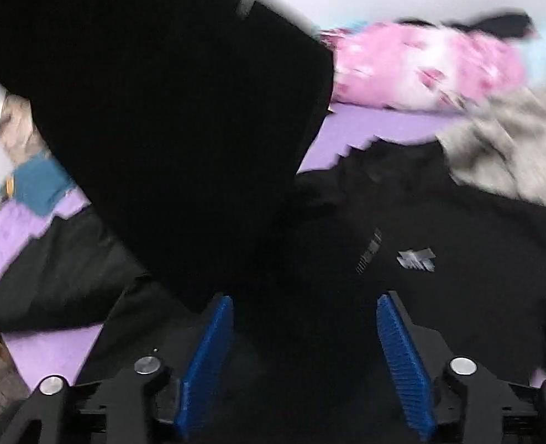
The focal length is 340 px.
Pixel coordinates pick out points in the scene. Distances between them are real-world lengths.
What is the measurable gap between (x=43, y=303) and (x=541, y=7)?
162.5cm

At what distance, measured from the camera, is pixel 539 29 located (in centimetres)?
69.7

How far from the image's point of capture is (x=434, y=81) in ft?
2.633

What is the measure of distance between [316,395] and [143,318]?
0.249 meters

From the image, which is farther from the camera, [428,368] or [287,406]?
[287,406]

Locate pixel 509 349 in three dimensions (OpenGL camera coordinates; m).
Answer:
(0.245, -0.137, -0.276)

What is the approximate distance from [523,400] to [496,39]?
43.62 inches

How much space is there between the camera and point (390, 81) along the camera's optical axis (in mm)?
874

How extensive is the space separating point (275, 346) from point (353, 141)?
1.882ft

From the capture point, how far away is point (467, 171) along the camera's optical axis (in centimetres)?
57.4

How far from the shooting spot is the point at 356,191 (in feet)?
1.867

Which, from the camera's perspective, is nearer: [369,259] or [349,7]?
[369,259]

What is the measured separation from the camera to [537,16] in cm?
75.3

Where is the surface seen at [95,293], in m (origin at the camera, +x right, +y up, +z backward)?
(-0.292, -0.117, -0.495)

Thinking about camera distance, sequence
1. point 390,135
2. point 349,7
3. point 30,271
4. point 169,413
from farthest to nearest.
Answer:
1. point 349,7
2. point 390,135
3. point 30,271
4. point 169,413

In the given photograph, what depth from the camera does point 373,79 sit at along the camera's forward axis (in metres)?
0.903

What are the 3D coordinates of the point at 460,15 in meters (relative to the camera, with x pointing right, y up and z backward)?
(0.666, 0.760, -0.931)

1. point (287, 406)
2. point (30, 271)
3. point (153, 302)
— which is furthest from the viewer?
point (30, 271)

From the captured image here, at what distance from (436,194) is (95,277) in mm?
565

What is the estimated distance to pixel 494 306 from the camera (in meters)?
0.318

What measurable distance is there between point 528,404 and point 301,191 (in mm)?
557

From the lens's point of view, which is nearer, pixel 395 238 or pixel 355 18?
pixel 395 238

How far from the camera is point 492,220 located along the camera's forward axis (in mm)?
424
